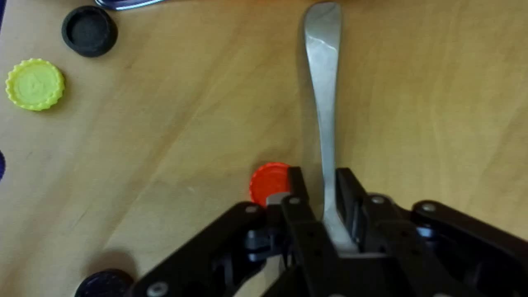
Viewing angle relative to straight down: 10 deg
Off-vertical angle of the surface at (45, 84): 89 deg
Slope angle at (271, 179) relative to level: 14 deg
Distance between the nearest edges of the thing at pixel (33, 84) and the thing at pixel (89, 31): 1.5 centimetres
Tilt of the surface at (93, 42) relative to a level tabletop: 3 deg
